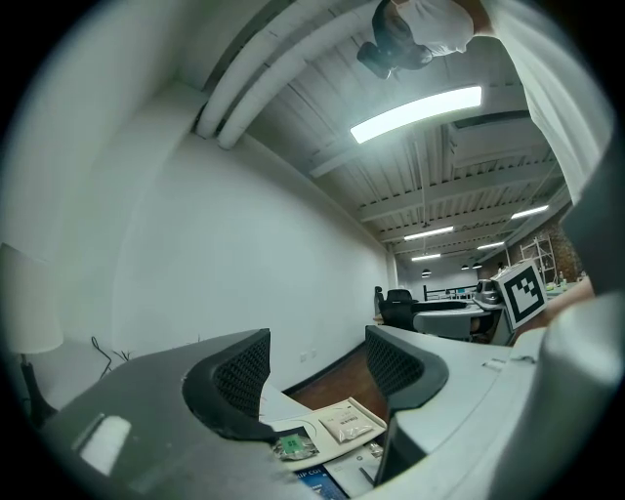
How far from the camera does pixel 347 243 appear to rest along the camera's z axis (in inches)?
97.71

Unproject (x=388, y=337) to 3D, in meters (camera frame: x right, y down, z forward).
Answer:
(0.049, 0.058, 0.084)

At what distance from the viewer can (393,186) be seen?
7.295 feet

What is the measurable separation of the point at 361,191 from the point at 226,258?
2.368 metres

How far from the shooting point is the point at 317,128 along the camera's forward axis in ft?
4.665

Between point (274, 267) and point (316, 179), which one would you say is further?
point (316, 179)

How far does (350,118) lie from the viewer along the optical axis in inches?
50.04

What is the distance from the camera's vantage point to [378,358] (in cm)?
8.8

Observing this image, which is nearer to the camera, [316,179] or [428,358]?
[428,358]

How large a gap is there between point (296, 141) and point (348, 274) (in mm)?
2070

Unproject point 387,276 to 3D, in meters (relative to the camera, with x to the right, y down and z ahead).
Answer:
(2.165, 0.791, 4.084)

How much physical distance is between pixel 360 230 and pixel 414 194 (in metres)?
1.261

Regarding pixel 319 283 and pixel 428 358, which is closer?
pixel 428 358

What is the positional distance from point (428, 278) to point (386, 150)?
13.181ft

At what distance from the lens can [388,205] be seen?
252.4 centimetres

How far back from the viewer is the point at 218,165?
1.049 m

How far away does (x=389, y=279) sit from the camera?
4073mm

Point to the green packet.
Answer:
(291, 446)
